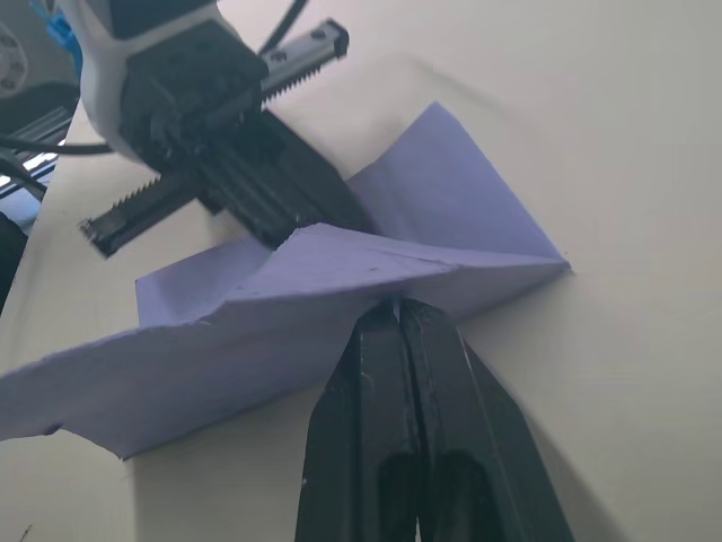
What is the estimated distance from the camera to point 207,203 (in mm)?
156

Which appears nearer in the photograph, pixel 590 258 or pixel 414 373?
pixel 414 373

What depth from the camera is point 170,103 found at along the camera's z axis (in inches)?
5.30

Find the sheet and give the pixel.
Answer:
(227, 340)

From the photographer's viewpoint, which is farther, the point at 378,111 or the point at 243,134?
the point at 378,111

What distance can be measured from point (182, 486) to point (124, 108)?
4.71 inches

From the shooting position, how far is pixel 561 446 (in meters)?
0.096

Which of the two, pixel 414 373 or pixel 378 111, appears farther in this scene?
pixel 378 111

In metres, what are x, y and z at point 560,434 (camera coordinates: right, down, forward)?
(0.044, 0.037, 0.097)

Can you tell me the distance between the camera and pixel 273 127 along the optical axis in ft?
0.479

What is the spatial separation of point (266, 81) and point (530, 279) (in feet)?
0.353

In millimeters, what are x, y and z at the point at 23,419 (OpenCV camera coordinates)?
(-63, 28, 82)

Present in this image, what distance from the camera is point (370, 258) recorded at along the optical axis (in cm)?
8.8

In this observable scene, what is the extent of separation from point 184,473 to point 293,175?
0.092 metres

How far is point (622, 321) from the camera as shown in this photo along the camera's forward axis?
108mm

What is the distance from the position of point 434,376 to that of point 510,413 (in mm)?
12

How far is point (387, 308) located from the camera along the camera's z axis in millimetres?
80

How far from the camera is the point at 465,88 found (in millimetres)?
189
